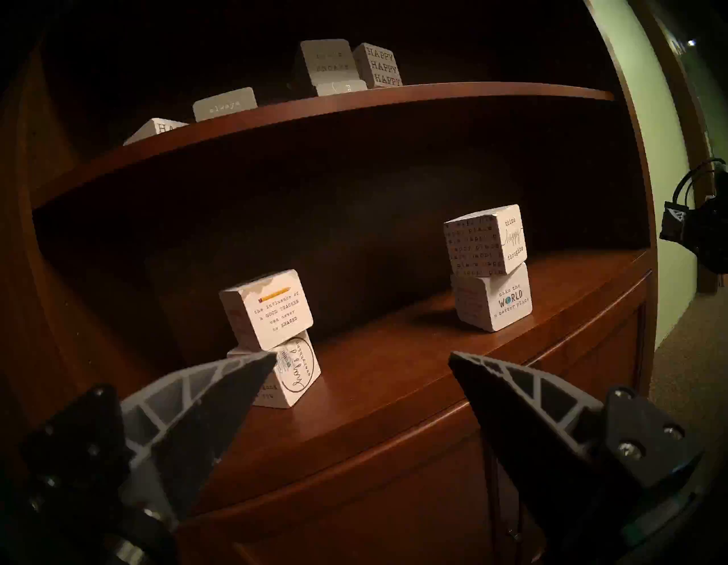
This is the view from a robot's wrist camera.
nearest pick (the point at [331, 80], the point at [397, 466]): point at [397, 466]
the point at [203, 454]-the point at [238, 190] closer to camera: point at [203, 454]
camera range to the point at [221, 484] (metres): 0.234
viewer distance to the point at [354, 109] (metres): 0.251
the point at [507, 478] range from camera (metres): 0.347
Distance (the point at [354, 109], the point at [397, 466]) (metres): 0.366
